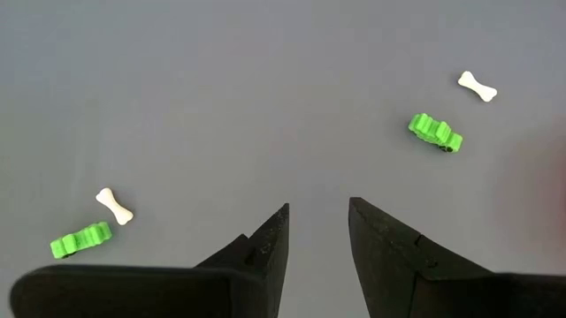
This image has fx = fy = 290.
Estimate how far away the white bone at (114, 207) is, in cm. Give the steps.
True size ≈ 2.4 cm
Edges: (100, 191), (127, 221)
Size in the image = √((127 - 100)² + (221 - 191)²) = 40 px
Depth = focal length · true size / size in the image = 290 · 2.4 / 40 = 17.4 cm
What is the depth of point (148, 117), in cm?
18.0
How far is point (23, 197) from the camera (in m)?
0.176
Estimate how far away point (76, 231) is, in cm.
17.6
